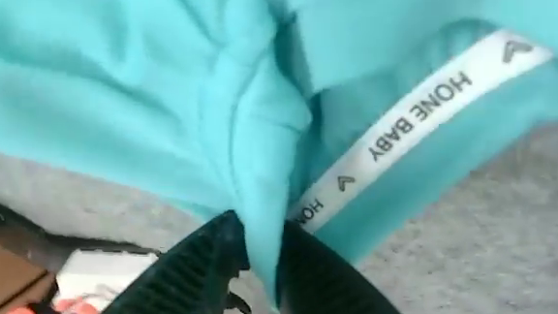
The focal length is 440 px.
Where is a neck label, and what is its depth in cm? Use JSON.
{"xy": [410, 123], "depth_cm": 11.3}
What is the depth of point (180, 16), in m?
0.11
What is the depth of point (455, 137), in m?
0.11
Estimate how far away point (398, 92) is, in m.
0.11
